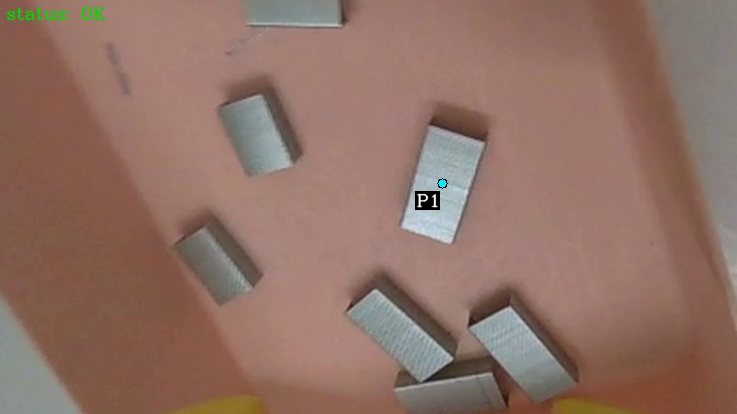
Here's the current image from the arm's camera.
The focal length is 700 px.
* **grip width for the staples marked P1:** 1.3 cm
